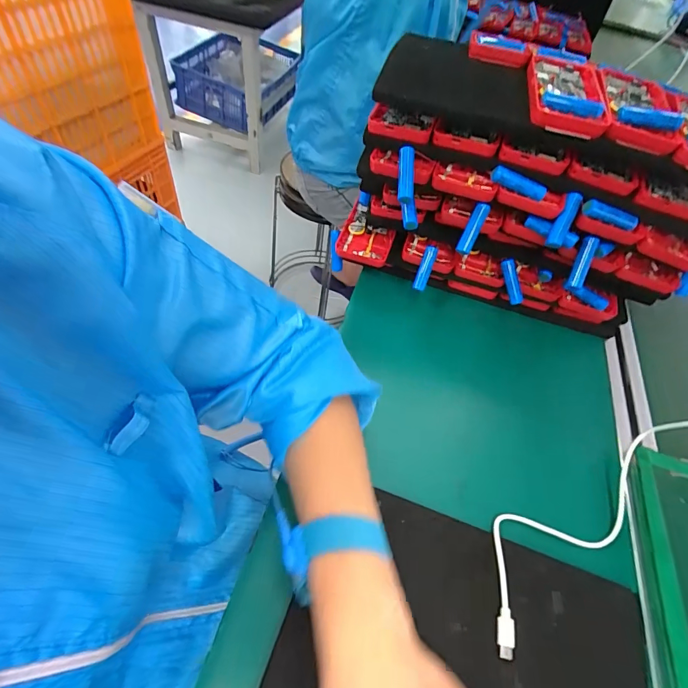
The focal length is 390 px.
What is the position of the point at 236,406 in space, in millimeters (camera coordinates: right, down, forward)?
(-80, 47, 294)

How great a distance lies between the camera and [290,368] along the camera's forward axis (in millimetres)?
285

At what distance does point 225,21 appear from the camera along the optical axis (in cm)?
132.6

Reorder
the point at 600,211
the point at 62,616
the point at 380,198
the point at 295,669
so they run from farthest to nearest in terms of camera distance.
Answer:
the point at 380,198 → the point at 600,211 → the point at 295,669 → the point at 62,616

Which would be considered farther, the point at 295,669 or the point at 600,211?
the point at 600,211

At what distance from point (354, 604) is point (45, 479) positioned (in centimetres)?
15.9

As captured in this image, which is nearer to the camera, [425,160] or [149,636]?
[149,636]

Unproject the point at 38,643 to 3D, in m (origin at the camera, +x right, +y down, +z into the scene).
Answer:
(-0.124, 0.121, 0.159)

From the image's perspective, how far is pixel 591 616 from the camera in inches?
11.63

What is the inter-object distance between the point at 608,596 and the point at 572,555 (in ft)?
0.11

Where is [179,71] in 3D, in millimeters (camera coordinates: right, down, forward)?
(-717, -1188, 1719)

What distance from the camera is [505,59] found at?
0.42 m

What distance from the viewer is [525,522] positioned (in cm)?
33.9

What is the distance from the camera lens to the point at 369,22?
68.8 cm

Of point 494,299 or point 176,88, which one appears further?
point 176,88

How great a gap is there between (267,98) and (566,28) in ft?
4.47

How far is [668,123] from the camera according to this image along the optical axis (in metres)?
0.33

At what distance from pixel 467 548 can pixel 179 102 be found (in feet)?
7.08

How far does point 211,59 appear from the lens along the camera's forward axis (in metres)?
1.77

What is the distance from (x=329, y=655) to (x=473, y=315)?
39.6cm

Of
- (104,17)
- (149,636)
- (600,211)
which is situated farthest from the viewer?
(104,17)

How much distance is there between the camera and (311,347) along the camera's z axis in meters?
0.30

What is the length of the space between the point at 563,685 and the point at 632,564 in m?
0.12
